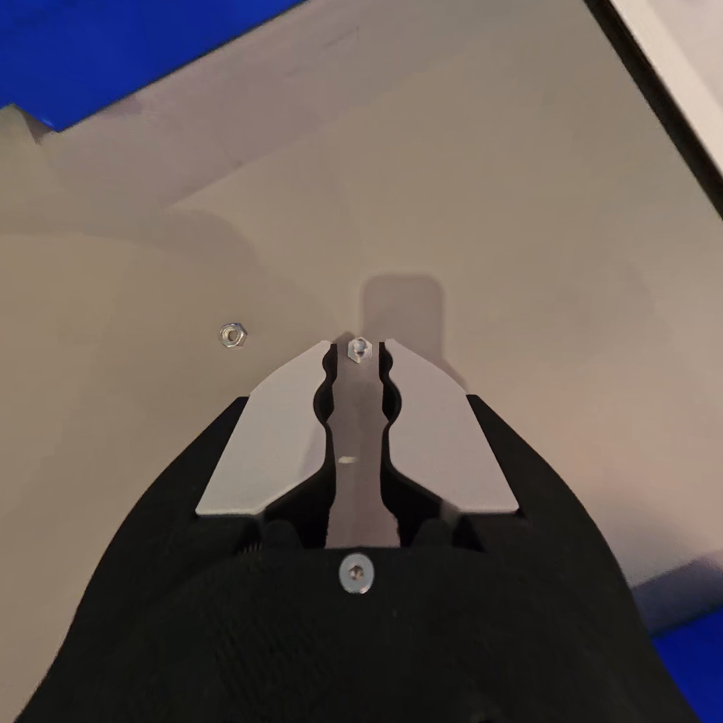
[INFO] point [691, 305] camera range (millimetres): 176
[INFO] point [183, 497] depth estimate (millimetres): 66
[INFO] point [696, 591] distance from lens (millimetres): 164
[INFO] depth at point [32, 479] (millimetres): 182
[INFO] depth at point [162, 185] (millimetres): 194
[INFO] distance camera to point [70, 418] (millimetres): 184
[INFO] depth at point [713, 398] (millimetres): 172
[INFO] distance from point [696, 591] to point [691, 305] (millimetres): 158
